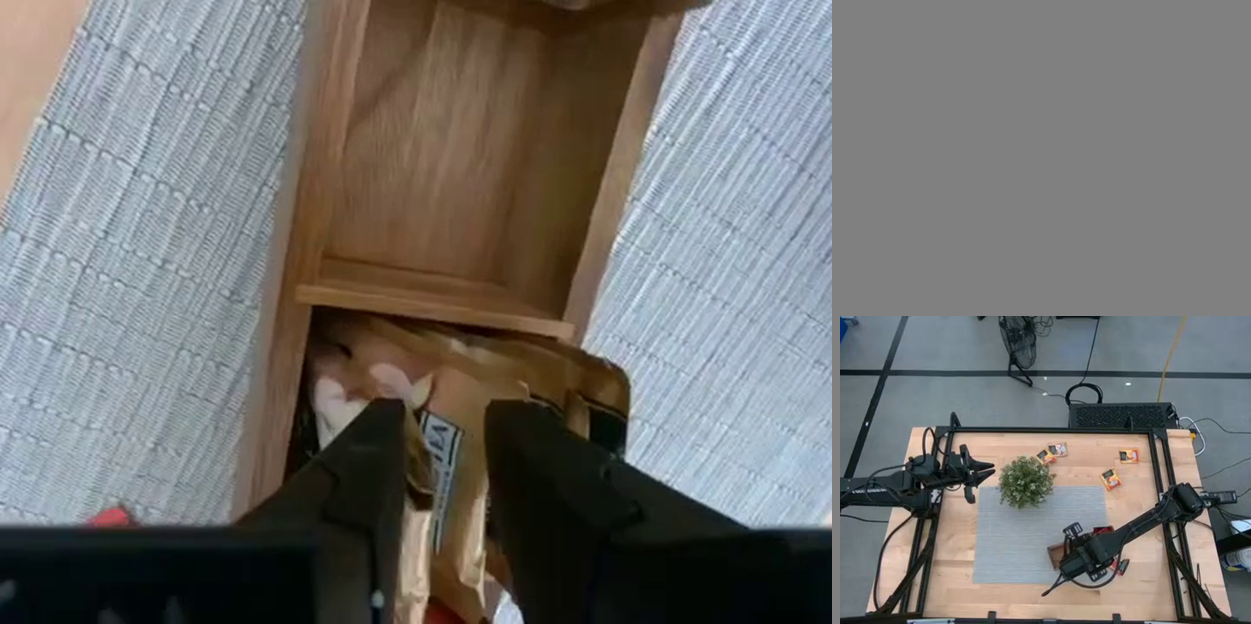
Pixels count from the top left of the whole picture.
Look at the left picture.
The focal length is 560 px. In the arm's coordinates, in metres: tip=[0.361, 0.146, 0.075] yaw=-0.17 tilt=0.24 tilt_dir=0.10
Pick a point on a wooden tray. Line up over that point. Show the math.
Wooden tray: at (458, 156)
Spot straight below the gripper: (436, 399)
Gap right in the image ≈ 0.024 m
Gap up in the image ≈ 0.047 m
Image right, in the arm's axes = (cos(yaw), sin(yaw)) = (cos(-0.17), sin(-0.17)) = (0.986, -0.169)
Image up, in the arm's axes = (-sin(yaw), cos(yaw)) = (0.169, 0.986)
Move = gap right · image right + gap up · image up = 0.024 · (0.986, -0.169) + 0.047 · (0.169, 0.986) = (0.032, 0.042) m
Goal = tip + move = (0.361, 0.146) + (0.032, 0.042) = (0.393, 0.188) m
Distance to move = √(0.032² + 0.042²) = 0.053 m
Lined up before the move (within 0.02 m)? 0.053 ≥ 0.02, so no
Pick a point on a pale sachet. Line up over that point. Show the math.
Pale sachet: at (502, 385)
Spot straight below the gripper: (436, 399)
Gap right in the image ≈ 0.014 m
Gap up in the image ≈ 0.002 m
Image right, in the arm's axes = (cos(yaw), sin(yaw)) = (cos(-0.17), sin(-0.17)) = (0.986, -0.169)
Image up, in the arm's axes = (-sin(yaw), cos(yaw)) = (0.169, 0.986)
Move = gap right · image right + gap up · image up = 0.014 · (0.986, -0.169) + 0.002 · (0.169, 0.986) = (0.014, 0.000) m
Goal = tip + move = (0.361, 0.146) + (0.014, 0.000) = (0.375, 0.146) m
Distance to move = √(0.014² + 0.000²) = 0.014 m
Lined up before the move (within 0.02 m)? 0.014 < 0.02, so yes
